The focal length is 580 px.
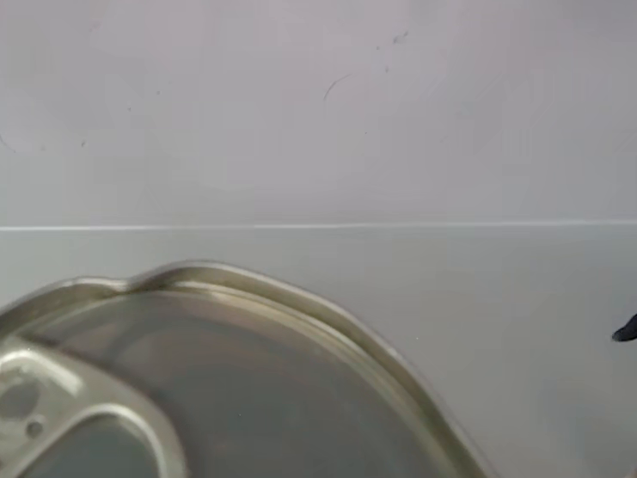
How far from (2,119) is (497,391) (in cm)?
29.1

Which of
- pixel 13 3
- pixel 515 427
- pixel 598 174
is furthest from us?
pixel 515 427

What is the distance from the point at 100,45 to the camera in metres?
0.30

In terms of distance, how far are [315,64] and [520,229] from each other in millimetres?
125

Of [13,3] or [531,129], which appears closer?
[531,129]

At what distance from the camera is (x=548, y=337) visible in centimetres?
31.2

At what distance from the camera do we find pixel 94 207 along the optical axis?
228 millimetres

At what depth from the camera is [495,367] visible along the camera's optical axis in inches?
12.95

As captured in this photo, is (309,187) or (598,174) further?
(598,174)

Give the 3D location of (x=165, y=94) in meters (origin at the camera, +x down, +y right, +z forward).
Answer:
(-0.069, -0.078, 0.280)

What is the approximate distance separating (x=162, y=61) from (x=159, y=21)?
4.0cm

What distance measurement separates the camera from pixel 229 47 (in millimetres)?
312

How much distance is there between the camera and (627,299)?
298 millimetres

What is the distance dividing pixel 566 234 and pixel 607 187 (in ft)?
0.09

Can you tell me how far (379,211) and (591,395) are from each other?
18.2cm

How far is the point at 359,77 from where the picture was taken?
1.001 feet

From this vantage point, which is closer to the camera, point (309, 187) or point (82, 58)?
point (309, 187)

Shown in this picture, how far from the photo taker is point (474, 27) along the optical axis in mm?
341

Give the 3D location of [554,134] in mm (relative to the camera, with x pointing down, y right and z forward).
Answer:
(-45, 99, 290)

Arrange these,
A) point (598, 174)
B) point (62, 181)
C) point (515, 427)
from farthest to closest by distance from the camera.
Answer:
point (515, 427) > point (598, 174) > point (62, 181)

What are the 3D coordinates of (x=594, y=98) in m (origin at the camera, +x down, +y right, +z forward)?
(-0.063, 0.123, 0.310)

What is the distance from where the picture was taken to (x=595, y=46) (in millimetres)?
338

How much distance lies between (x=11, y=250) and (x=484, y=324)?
217 mm
